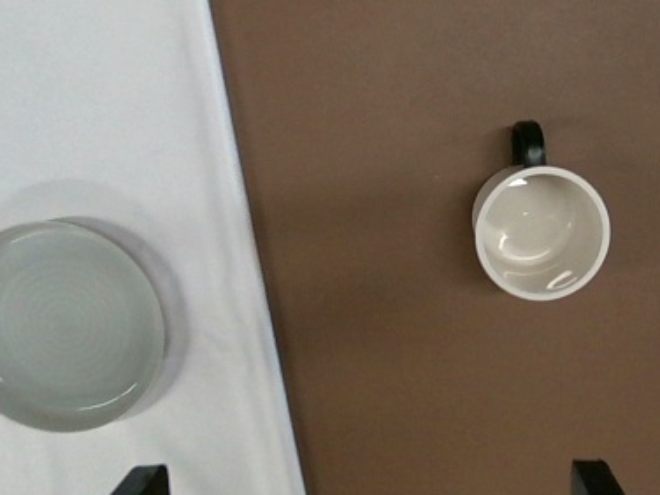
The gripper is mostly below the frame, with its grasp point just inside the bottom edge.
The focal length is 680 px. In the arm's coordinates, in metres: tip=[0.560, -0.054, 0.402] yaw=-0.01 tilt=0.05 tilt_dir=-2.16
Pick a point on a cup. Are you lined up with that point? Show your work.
Cup: at (539, 216)
Going straight down, the gripper lands at: (412, 223)
Offset right in the picture ≈ 0.103 m
Offset up in the picture ≈ 0.005 m
Picture right, in the arm's axes = (cos(yaw), sin(yaw)) = (cos(-0.01), sin(-0.01)) = (1.000, -0.010)
Picture up, in the arm's axes = (-sin(yaw), cos(yaw)) = (0.010, 1.000)
Move = offset right × picture right + offset up × picture up = 0.103 × (1.000, -0.010) + 0.005 × (0.010, 1.000) = (0.103, 0.004) m
Target = tip + move = (0.560, -0.054) + (0.103, 0.004) = (0.663, -0.050) m
Length of the move = √(0.103² + 0.004²) = 0.103 m
Lined up (within 0.02 m)? 0.103 ≥ 0.02, so no
